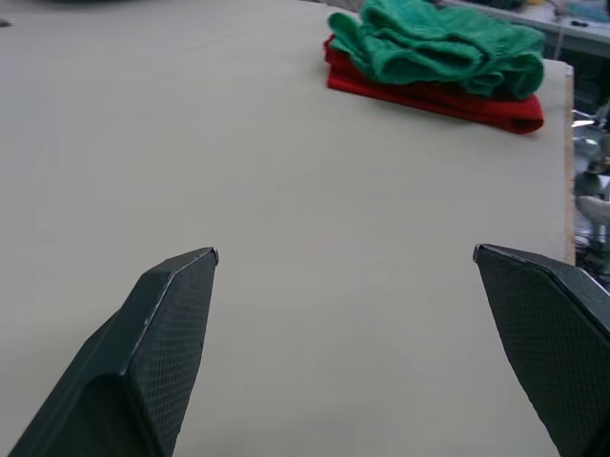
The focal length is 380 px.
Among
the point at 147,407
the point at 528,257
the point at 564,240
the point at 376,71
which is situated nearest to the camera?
the point at 147,407

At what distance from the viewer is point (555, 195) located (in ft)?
0.953

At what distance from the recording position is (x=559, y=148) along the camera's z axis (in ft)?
1.177

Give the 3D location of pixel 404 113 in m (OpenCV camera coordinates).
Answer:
(0.098, -0.111, 0.366)

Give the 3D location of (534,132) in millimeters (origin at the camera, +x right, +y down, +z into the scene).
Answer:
(232, -96, 375)

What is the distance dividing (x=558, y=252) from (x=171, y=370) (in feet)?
0.818

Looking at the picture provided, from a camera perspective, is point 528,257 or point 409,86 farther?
point 409,86

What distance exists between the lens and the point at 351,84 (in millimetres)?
388

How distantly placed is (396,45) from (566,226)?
9.29 inches

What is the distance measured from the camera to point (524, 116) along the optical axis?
1.151 ft

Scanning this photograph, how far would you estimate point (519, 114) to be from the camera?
352 mm

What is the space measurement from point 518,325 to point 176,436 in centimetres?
7.2

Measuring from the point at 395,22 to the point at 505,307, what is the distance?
1.222 feet

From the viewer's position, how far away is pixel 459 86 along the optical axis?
0.362 meters

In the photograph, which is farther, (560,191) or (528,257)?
(560,191)

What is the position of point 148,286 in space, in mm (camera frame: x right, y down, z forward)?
(-30, 11, 71)

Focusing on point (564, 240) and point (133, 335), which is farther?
point (564, 240)

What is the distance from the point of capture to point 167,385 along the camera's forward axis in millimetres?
66

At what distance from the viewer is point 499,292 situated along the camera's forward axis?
0.088 m

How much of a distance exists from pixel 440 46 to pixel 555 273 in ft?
1.115

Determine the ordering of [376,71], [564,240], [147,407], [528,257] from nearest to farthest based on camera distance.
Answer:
[147,407] < [528,257] < [564,240] < [376,71]

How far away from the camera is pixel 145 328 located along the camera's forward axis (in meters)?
0.061
